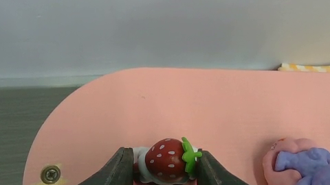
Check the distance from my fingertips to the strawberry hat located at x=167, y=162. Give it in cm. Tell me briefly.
The strawberry hat located at x=167, y=162 is located 1.9 cm from the end effector's fingertips.

